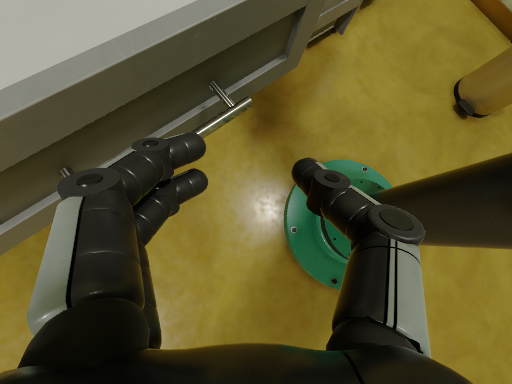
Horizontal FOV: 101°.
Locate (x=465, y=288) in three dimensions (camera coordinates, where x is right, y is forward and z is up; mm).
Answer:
(929, 938, -428)

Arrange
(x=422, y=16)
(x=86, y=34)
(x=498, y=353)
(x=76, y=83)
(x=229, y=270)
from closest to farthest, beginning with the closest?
(x=76, y=83), (x=86, y=34), (x=229, y=270), (x=498, y=353), (x=422, y=16)

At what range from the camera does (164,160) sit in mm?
98

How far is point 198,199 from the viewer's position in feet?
2.757

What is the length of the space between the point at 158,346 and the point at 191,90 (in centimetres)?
22.6

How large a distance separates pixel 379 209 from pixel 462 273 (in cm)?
128.4

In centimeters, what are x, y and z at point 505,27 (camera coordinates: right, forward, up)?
(155.6, 131.9, 102.6)

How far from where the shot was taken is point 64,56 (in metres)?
0.244

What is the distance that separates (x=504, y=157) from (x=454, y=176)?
0.073 meters

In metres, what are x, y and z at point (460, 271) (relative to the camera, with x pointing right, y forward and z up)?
(0.920, 0.951, -0.357)

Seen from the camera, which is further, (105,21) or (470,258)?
(470,258)

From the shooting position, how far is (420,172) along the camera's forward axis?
1028mm

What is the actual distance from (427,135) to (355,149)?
1.394 feet

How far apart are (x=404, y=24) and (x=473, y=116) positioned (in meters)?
0.650

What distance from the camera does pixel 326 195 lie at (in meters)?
0.100

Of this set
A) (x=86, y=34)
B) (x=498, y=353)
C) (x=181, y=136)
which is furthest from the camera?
(x=498, y=353)

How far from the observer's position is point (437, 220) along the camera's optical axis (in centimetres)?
43.7

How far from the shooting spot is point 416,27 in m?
1.234

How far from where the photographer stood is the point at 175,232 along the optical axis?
2.631 feet

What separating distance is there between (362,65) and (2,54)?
1.319m

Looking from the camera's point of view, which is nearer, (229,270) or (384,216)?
(384,216)

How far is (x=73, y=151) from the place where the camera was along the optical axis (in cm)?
18.5
